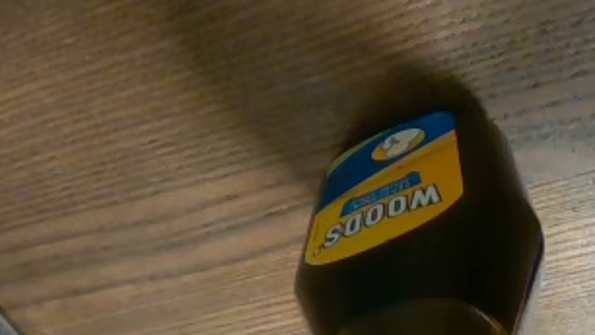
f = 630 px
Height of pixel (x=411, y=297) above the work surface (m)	0.082
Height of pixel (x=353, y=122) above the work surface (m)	0.000
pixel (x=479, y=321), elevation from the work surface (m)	0.086
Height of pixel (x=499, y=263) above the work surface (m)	0.073
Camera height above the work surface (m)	0.164
